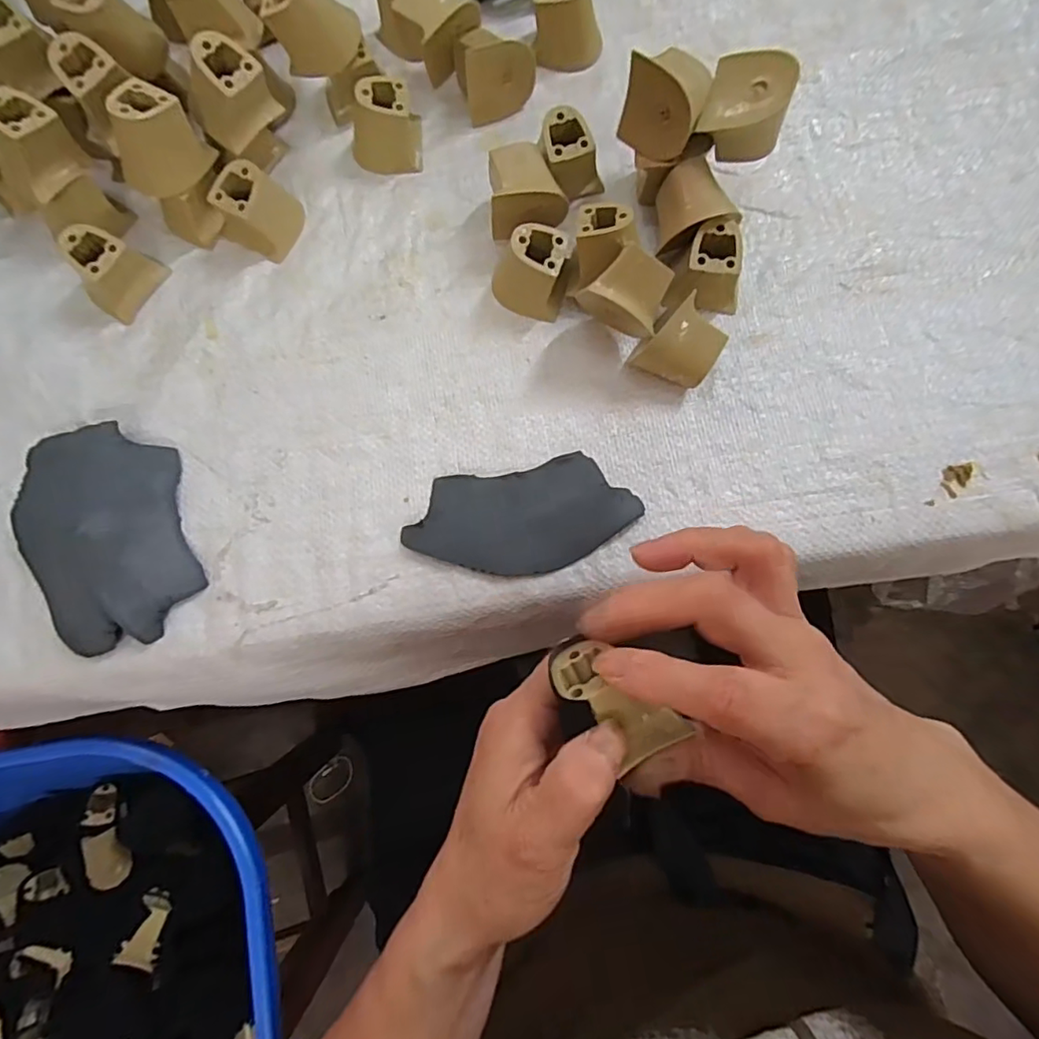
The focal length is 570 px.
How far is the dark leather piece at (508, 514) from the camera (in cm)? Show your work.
Edges: (402, 545), (640, 500)
True size ≈ 13.5 cm
Size in the image = √((640 - 402)² + (545 - 500)²) = 242 px
Depth = focal length × true size / size in the image = 570 × 13.5 / 242 = 31.8 cm
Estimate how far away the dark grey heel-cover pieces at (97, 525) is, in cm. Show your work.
Edges: (92, 424), (143, 644)
True size ≈ 12.4 cm
Size in the image = √((143 - 92)² + (644 - 424)²) = 226 px
Depth = focal length × true size / size in the image = 570 × 12.4 / 226 = 31.3 cm
